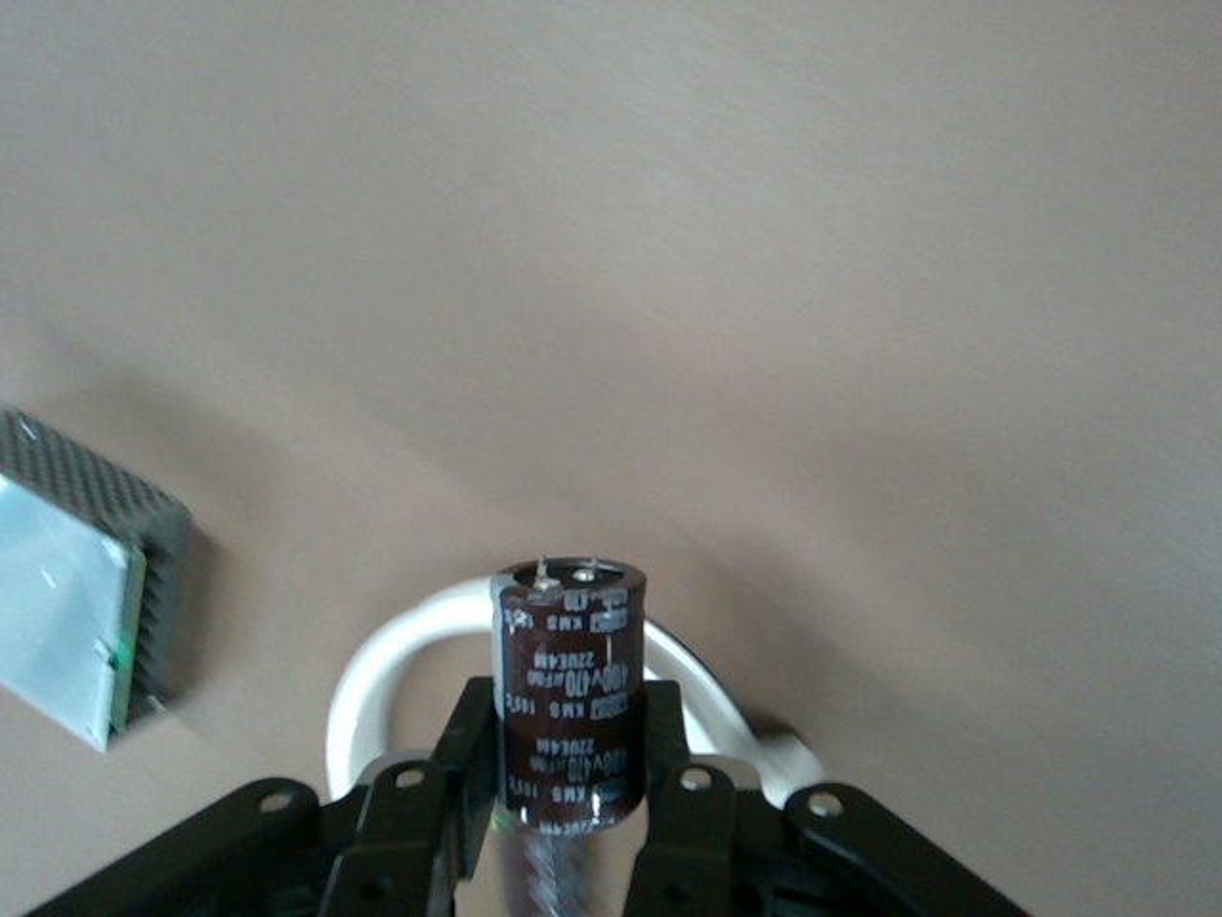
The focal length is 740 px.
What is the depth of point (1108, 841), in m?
0.215
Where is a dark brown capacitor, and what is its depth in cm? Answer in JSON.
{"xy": [568, 660], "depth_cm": 13.5}
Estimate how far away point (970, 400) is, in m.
0.202
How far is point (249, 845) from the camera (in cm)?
10.0
